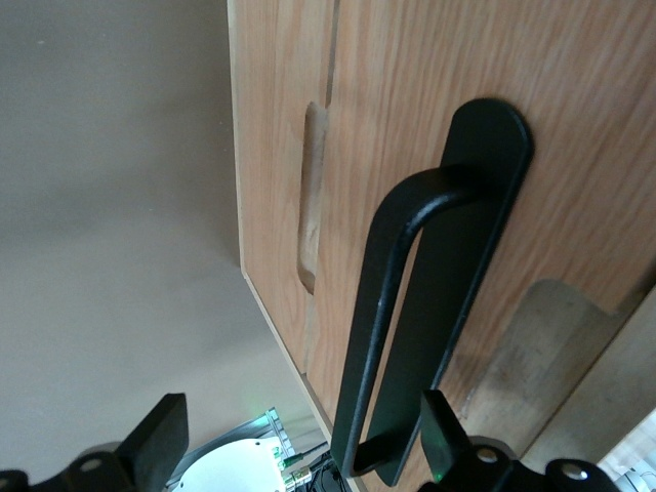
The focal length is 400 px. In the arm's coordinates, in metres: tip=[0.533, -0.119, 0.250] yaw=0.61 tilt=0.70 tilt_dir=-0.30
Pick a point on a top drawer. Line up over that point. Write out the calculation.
Top drawer: at (573, 113)
Going straight down, the gripper lands at: (178, 144)
Gap right in the picture ≈ 0.062 m
Gap up in the picture ≈ 0.111 m
Picture right, in the arm's axes = (cos(yaw), sin(yaw)) = (cos(0.61), sin(0.61)) = (0.820, 0.573)
Picture up, in the arm's axes = (-sin(yaw), cos(yaw)) = (-0.573, 0.820)
Move = gap right × picture right + gap up × picture up = 0.062 × (0.820, 0.573) + 0.111 × (-0.573, 0.820) = (-0.013, 0.127) m
New position = tip + move = (0.533, -0.119) + (-0.013, 0.127) = (0.520, 0.008) m
Length of the move = √((-0.013)² + 0.127²) = 0.128 m
Lined up already (within 0.02 m)? 0.128 ≥ 0.02, so no
